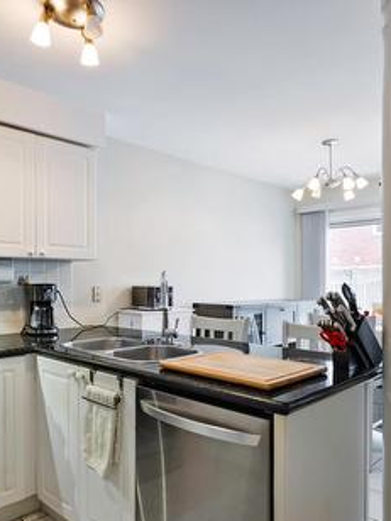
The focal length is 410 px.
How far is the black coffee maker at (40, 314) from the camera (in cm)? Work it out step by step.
Edges: (41, 282), (40, 339)
True span across the view ≈ 36.9 cm
Apparent span = √((41 - 40)² + (339 - 282)²) = 57 px
Depth = focal length × true span / apparent span = 410 × 36.9 / 57 = 265.4 cm
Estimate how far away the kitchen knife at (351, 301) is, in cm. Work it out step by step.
Edges: (343, 283), (358, 317)
True span across the view ≈ 15.1 cm
Apparent span = √((358 - 343)² + (317 - 283)²) = 37 px
Depth = focal length × true span / apparent span = 410 × 15.1 / 37 = 167.3 cm
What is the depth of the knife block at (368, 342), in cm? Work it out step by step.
Edges: (356, 321), (377, 367)
True span across the view ≈ 20.5 cm
Apparent span = √((377 - 356)² + (367 - 321)²) = 51 px
Depth = focal length × true span / apparent span = 410 × 20.5 / 51 = 164.8 cm
